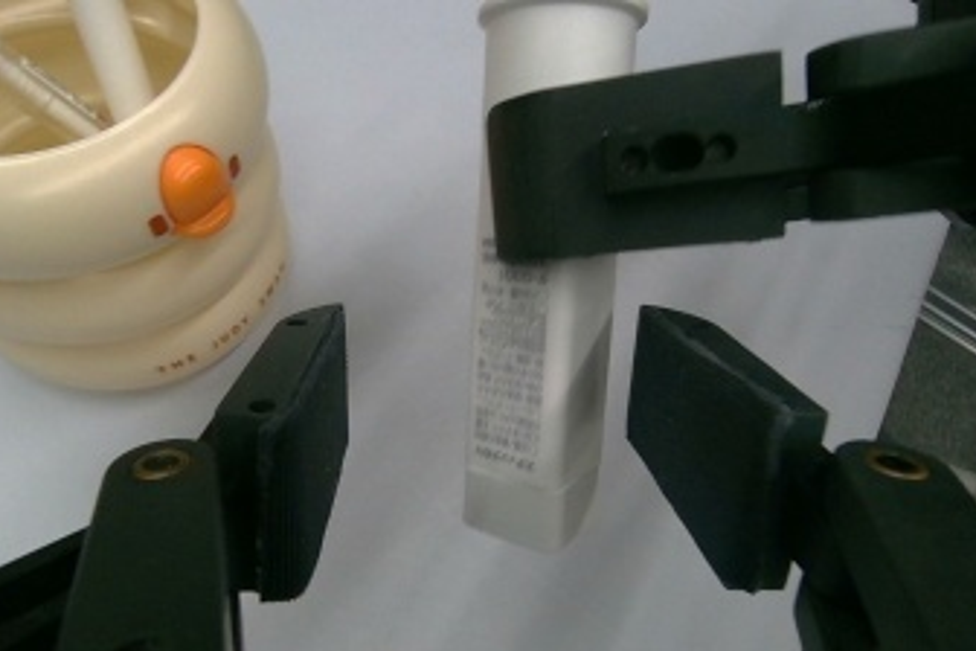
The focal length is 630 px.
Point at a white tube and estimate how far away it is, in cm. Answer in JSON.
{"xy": [123, 88], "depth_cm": 16.1}
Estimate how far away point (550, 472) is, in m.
0.106
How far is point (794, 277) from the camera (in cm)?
27.2
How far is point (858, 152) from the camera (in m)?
0.068
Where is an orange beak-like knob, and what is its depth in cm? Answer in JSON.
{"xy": [196, 181], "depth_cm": 13.4}
